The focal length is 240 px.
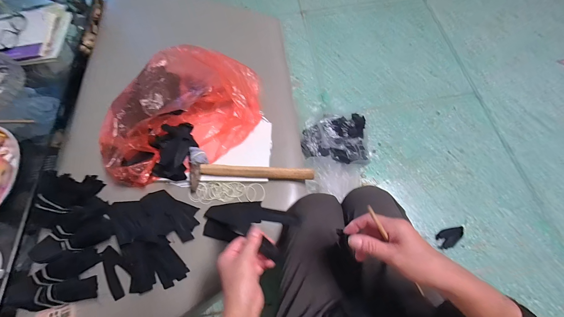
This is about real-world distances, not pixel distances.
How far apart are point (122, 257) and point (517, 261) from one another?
48.74 inches

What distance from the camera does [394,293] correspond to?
1.371 ft

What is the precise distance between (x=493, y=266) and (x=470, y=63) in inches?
39.05

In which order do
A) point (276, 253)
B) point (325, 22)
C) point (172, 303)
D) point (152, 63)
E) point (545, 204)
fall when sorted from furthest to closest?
point (325, 22)
point (545, 204)
point (152, 63)
point (172, 303)
point (276, 253)

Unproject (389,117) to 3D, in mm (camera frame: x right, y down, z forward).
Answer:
(498, -192, 1112)

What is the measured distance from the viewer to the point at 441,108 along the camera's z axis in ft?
3.698

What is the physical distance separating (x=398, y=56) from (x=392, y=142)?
1.784 ft

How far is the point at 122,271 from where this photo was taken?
1.691 ft

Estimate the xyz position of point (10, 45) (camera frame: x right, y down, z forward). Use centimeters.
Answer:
(-80.1, -33.3, 70.6)

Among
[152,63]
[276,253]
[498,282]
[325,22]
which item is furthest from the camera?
[325,22]

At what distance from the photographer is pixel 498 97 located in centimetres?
118.8

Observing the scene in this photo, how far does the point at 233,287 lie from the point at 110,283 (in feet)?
1.184

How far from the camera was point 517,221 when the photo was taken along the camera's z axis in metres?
0.916

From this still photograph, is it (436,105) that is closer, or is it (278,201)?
(278,201)

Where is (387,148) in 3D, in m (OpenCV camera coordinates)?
(0.457, -0.043, 1.041)

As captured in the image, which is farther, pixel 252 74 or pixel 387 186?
pixel 387 186

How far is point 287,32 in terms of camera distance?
4.359ft

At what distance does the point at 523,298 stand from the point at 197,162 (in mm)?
1138

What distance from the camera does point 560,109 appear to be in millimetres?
1179

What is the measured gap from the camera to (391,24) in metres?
1.370

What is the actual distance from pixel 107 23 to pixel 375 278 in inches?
49.22

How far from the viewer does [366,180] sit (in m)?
0.973

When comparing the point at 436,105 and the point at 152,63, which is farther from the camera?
the point at 436,105
